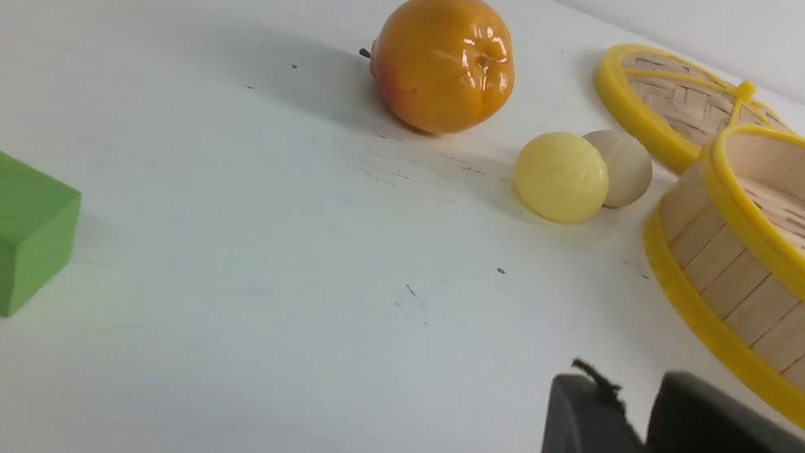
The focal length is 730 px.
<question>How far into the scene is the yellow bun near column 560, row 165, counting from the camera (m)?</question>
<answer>roughly 0.398 m</answer>
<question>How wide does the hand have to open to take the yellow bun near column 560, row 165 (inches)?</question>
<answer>roughly 2.0 in</answer>
